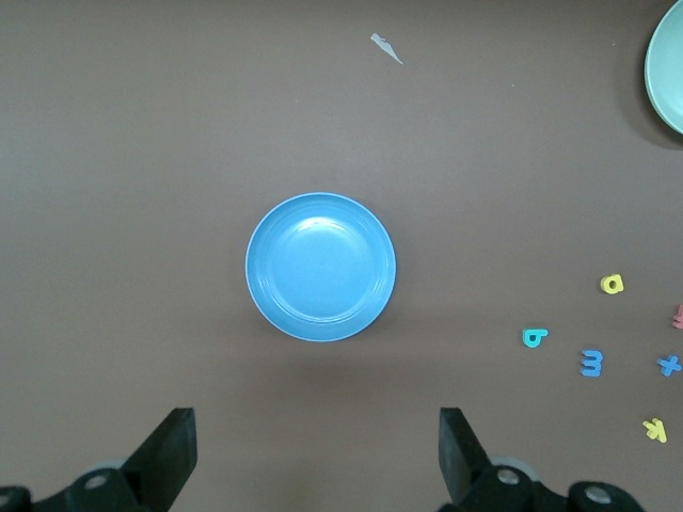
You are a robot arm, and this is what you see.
the blue plate seen at (320, 268) z distance from camera: 22.1 inches
measured distance point (397, 428) to the blue plate seen at (320, 268): 10.0 inches
point (624, 244) distance from lens: 21.8 inches
point (545, 347) observed depth: 22.4 inches
